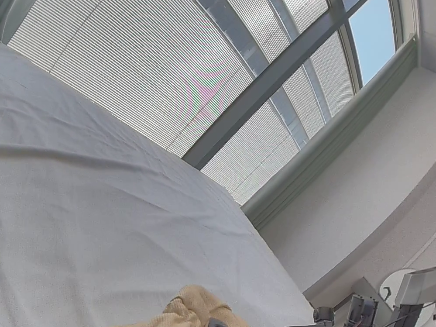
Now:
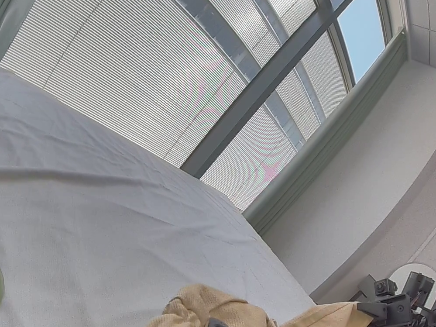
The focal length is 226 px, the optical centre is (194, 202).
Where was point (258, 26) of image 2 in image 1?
[269, 23]
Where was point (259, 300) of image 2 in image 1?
[252, 294]
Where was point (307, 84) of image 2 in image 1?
[315, 84]
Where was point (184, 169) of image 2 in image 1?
[186, 159]
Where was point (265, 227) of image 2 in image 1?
[262, 222]
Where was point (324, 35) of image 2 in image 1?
[335, 35]
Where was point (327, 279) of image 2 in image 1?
[320, 279]
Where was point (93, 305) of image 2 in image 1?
[85, 282]
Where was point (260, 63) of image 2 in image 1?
[269, 58]
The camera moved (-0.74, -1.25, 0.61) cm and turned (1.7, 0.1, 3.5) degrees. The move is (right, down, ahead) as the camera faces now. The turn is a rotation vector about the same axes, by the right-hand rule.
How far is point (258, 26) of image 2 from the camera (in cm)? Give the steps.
Match in image 1: (269, 23)
Lens distortion: too large to triangulate
Depth by eye ≈ 116.8 cm
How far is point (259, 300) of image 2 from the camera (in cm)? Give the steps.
Match in image 1: (252, 294)
Lens distortion: too large to triangulate
Depth by eye ≈ 65.4 cm
